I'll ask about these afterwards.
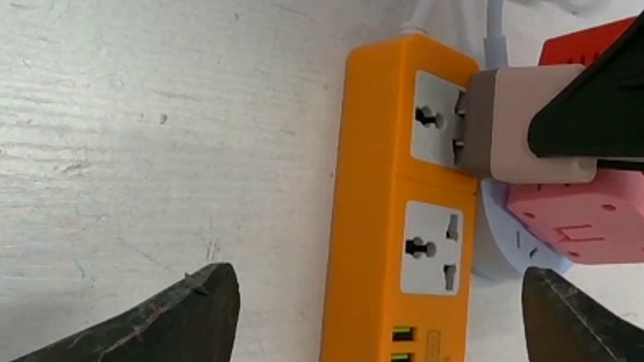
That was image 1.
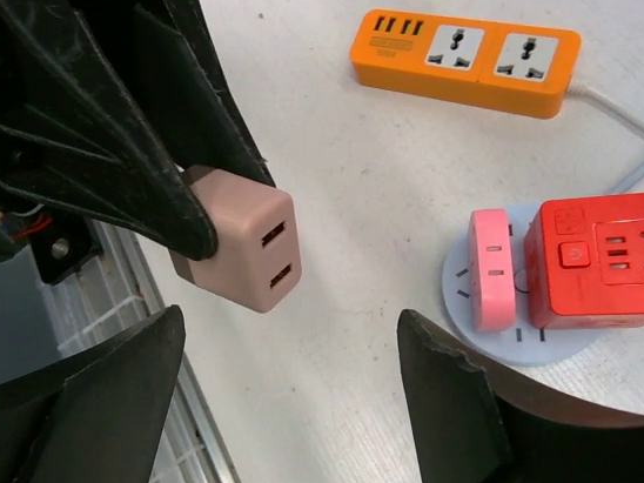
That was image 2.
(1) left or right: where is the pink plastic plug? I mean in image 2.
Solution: right
